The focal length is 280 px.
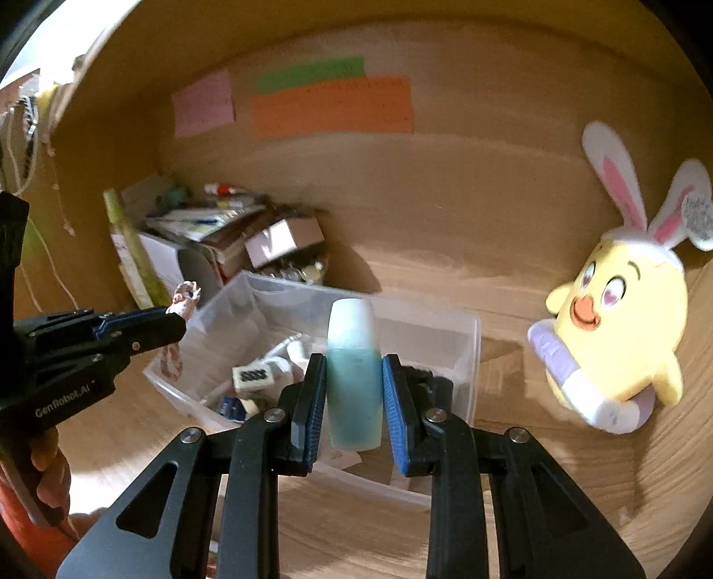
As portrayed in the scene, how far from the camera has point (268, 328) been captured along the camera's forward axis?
33.4cm

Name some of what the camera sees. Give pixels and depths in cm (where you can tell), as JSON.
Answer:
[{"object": "teal bottle", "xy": [354, 356], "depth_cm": 11.5}, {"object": "clear box", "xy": [473, 352]}]

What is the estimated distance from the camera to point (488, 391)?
0.788ft

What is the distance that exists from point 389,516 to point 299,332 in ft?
0.74

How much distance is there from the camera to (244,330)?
1.012ft

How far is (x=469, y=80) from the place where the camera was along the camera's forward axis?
184mm

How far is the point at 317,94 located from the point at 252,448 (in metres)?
0.33

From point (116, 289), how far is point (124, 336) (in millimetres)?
405

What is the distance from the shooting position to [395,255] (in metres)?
0.34

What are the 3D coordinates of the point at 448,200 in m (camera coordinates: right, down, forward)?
(0.105, -0.103, 0.272)

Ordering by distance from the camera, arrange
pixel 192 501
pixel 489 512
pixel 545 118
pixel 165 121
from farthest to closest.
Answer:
pixel 165 121, pixel 545 118, pixel 489 512, pixel 192 501

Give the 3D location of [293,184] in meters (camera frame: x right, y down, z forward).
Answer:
(-0.075, -0.144, 0.332)

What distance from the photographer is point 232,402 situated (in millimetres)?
235

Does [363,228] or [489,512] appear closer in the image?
[489,512]

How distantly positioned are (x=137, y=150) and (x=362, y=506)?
615mm

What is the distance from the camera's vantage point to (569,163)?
18.7 cm

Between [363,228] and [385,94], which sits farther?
[363,228]

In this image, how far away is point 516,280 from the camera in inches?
11.40
